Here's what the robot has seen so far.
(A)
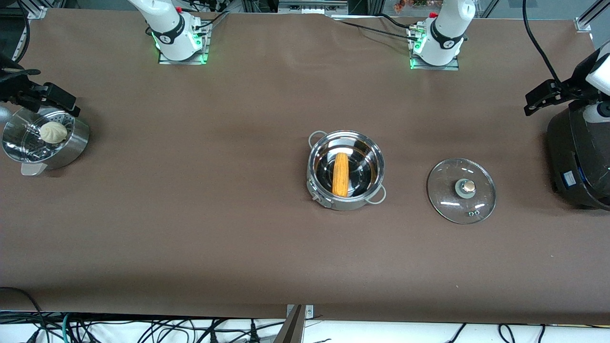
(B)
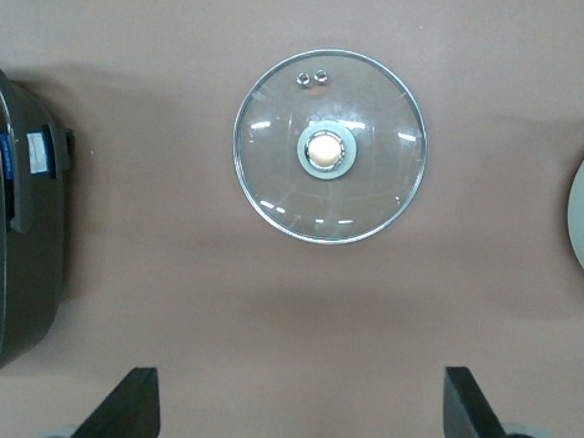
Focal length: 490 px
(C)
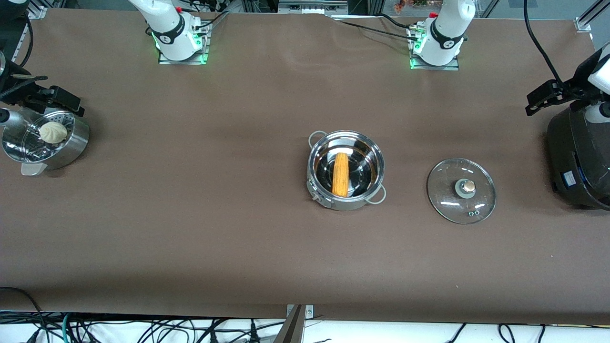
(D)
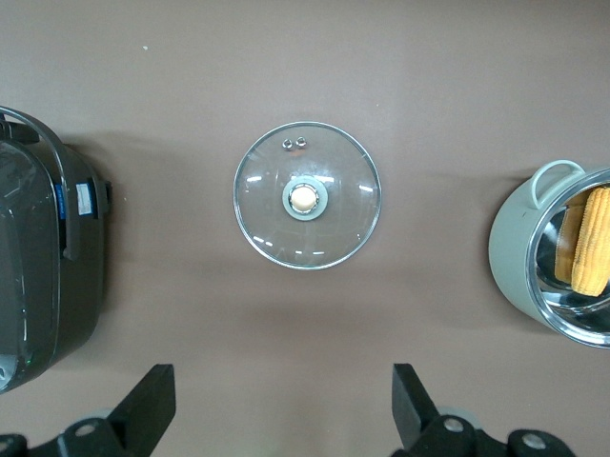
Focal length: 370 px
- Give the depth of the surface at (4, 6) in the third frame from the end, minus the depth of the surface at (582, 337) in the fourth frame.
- 0.139 meters
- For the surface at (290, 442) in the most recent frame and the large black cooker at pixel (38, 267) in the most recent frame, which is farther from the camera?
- The surface at (290, 442) in the most recent frame
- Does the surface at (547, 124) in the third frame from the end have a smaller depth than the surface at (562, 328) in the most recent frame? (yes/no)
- No
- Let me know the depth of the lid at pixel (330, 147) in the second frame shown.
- 0.564 meters
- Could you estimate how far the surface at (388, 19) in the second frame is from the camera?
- 0.559 meters
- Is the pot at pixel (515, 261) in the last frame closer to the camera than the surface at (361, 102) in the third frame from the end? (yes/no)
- Yes
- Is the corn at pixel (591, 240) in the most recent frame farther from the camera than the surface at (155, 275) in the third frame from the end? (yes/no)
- No
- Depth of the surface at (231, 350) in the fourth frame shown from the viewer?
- 0.648 meters
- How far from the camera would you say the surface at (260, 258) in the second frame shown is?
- 0.638 meters
